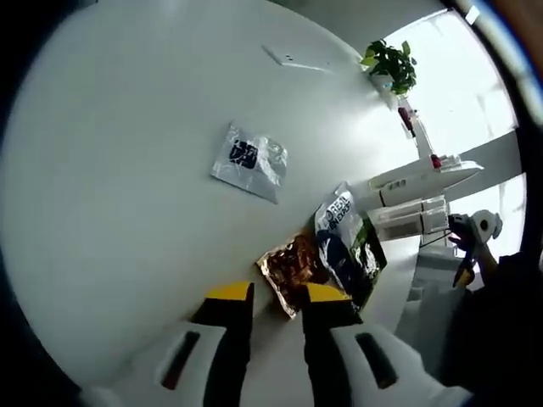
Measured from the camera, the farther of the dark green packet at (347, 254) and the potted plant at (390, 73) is the potted plant.
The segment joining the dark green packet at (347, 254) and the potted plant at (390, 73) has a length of 39.1 inches.
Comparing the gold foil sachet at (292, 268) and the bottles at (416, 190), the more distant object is the bottles.
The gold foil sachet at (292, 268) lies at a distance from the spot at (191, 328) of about 4.0 inches.
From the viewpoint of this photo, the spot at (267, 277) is 5.1 inches away.
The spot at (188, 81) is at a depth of 5.2 inches.
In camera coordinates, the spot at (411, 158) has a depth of 27.2 inches.
